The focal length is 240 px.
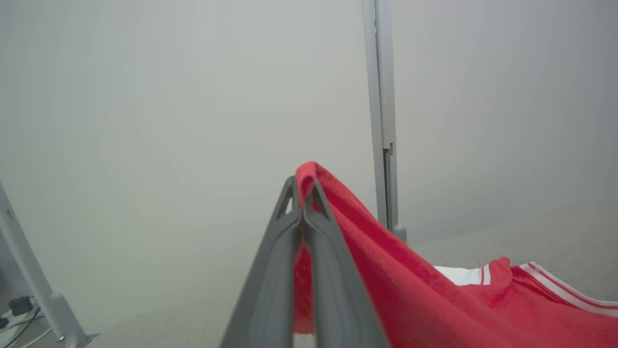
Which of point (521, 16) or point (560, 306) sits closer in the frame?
point (560, 306)

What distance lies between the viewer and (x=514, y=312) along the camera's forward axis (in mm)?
266

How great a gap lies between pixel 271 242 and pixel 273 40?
23.60 inches

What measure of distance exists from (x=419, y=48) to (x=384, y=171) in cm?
34.3

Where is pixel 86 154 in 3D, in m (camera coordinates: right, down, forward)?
(-0.554, -0.029, 0.570)

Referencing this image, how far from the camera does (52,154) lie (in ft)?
1.84

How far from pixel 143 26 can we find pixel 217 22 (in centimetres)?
16.7

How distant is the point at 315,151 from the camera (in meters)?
0.64

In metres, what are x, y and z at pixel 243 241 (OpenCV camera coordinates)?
(-0.185, 0.216, 0.680)

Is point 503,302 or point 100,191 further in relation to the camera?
point 100,191

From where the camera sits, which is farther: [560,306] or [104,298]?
[104,298]

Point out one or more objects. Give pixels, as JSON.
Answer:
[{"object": "garment", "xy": [434, 299]}]

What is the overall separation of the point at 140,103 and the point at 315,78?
432mm

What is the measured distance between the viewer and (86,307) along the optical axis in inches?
26.85

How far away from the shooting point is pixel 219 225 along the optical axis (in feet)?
2.16

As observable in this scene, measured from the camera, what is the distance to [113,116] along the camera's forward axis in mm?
558

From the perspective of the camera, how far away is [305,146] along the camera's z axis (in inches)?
25.09

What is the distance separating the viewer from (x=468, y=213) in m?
0.75
